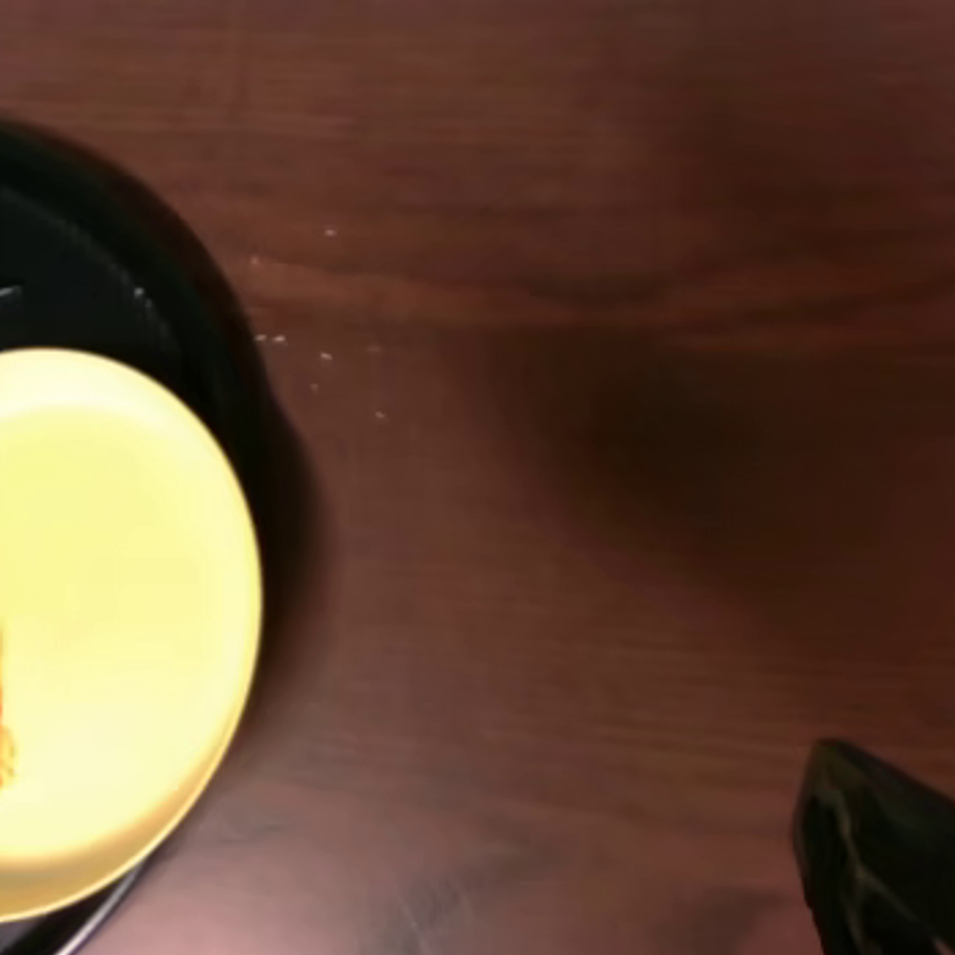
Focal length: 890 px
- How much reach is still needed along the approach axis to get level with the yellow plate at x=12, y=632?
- Something like 7.3 inches.
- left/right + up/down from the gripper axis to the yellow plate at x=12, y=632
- Shift 4.6 inches left and 3.9 inches down.
